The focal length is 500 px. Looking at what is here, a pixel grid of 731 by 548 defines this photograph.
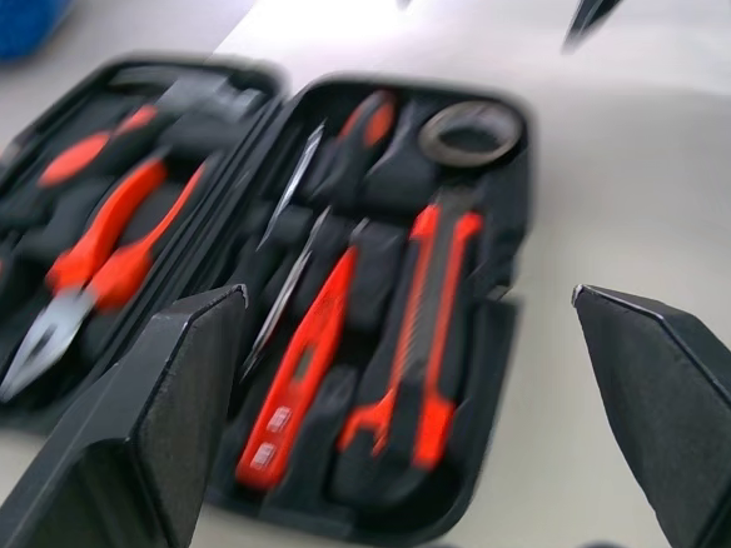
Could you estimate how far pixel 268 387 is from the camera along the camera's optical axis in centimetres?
19.8

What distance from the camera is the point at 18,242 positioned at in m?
0.253

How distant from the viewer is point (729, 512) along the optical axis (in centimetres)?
6.1

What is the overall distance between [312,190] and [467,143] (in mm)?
91

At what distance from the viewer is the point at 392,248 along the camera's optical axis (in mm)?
230

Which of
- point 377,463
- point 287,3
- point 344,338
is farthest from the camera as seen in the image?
point 287,3

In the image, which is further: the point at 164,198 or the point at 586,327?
the point at 164,198

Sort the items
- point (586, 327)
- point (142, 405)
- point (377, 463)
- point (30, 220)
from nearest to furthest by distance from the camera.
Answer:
point (142, 405), point (586, 327), point (377, 463), point (30, 220)

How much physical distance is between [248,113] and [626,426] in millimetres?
276

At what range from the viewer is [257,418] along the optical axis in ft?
0.621

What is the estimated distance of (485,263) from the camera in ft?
0.720

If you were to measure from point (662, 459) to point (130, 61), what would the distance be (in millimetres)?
370

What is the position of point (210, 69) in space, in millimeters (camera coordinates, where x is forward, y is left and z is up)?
(324, 101, 134)

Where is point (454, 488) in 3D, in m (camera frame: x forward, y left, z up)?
(0.167, -0.030, -0.073)

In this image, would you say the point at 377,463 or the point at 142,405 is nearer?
the point at 142,405

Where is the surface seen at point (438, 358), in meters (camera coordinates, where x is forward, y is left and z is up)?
(0.198, -0.029, -0.034)

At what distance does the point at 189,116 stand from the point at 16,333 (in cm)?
15.3

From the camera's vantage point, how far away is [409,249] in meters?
0.230

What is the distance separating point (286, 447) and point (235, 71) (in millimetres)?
246

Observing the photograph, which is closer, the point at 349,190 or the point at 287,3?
the point at 349,190

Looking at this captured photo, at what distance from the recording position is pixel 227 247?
237 mm

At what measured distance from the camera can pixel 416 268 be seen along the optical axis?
0.732 ft

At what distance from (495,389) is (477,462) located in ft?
0.095
